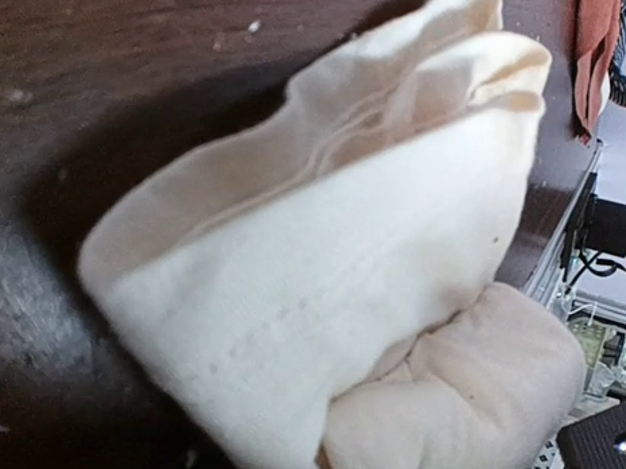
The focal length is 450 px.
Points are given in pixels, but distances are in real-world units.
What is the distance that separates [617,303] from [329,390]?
2.560 ft

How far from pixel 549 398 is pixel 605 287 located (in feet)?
2.37

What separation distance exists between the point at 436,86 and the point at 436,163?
0.87 inches

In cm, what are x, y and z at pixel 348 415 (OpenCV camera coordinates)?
(0.6, 3.3, 7.8)

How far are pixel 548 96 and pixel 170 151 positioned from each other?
228mm

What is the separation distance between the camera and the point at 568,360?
98mm

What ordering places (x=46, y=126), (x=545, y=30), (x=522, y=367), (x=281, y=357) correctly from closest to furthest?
(x=46, y=126), (x=281, y=357), (x=522, y=367), (x=545, y=30)

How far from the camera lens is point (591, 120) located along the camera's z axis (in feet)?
1.21

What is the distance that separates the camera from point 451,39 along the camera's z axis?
99 millimetres

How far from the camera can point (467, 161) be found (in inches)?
3.34

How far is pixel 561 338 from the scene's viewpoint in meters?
0.10

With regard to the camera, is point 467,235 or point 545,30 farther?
point 545,30

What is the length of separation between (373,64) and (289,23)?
2.3 cm

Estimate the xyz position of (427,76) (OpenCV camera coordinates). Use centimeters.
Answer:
(2.3, -3.3, 8.9)

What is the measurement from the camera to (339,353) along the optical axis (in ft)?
0.25

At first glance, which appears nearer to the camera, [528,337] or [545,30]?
[528,337]

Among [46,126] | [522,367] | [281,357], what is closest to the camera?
[46,126]

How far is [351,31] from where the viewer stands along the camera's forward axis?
7.6 cm

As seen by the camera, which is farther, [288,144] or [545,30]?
[545,30]

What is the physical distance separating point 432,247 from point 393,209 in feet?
0.06

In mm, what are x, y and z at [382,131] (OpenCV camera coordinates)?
(13, -20, 84)

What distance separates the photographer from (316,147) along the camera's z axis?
2.90 inches

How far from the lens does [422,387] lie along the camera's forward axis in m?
0.09
